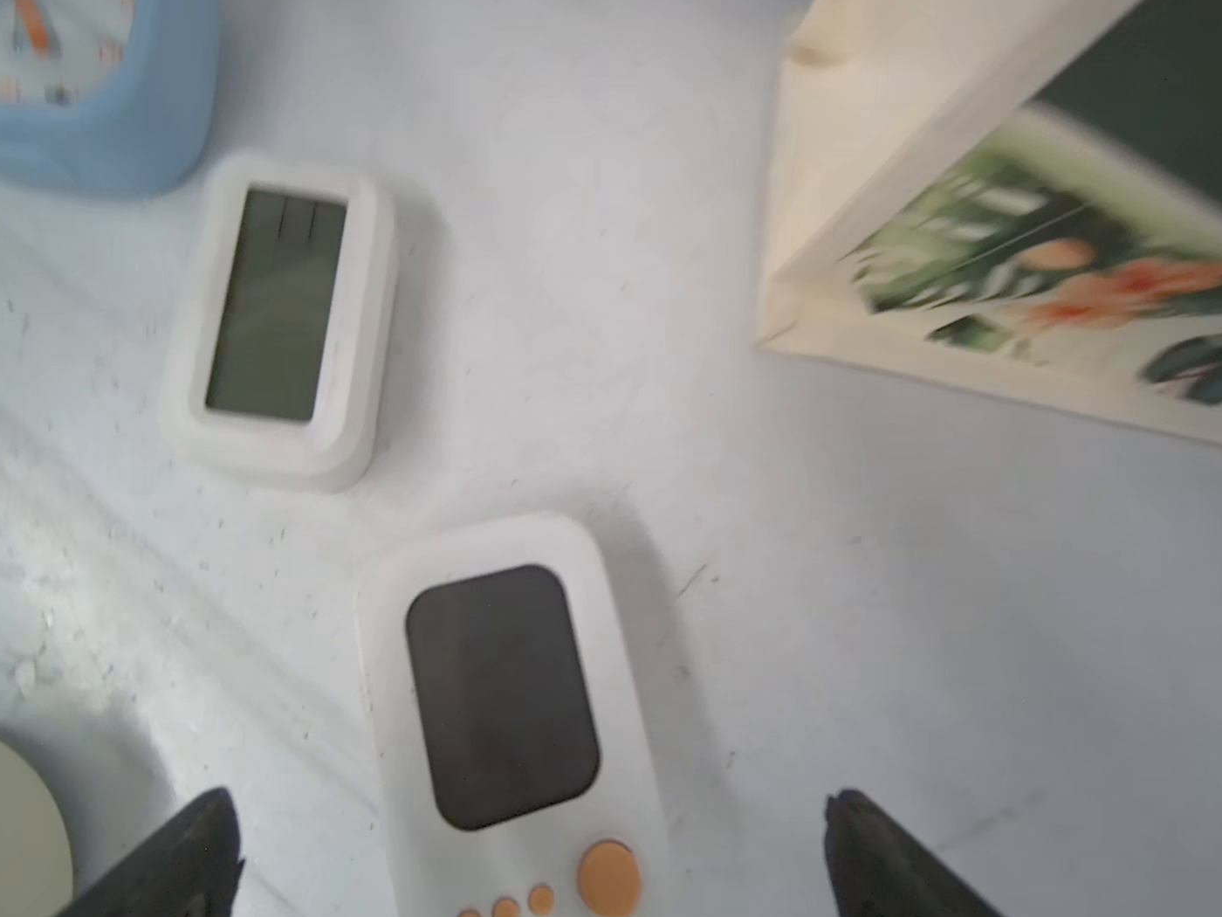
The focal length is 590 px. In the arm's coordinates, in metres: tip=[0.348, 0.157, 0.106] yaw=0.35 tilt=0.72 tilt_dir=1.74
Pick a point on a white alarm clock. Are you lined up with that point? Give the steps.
White alarm clock: at (513, 734)
Spot straight below the gripper: (502, 760)
Error right in the picture ≈ 0.003 m
Error up in the picture ≈ 0.005 m
Picture right, in the arm's axes = (cos(yaw), sin(yaw)) = (cos(0.35), sin(0.35)) = (0.939, 0.343)
Picture up, in the arm's axes = (-sin(yaw), cos(yaw)) = (-0.343, 0.939)
Move = error right × picture right + error up × picture up = 0.003 × (0.939, 0.343) + 0.005 × (-0.343, 0.939) = (0.001, 0.006) m
Goal = tip + move = (0.348, 0.157) + (0.001, 0.006) = (0.349, 0.163) m
Distance to move = √(0.001² + 0.006²) = 0.006 m
Lined up (within 0.02 m)? 0.006 < 0.02, so yes
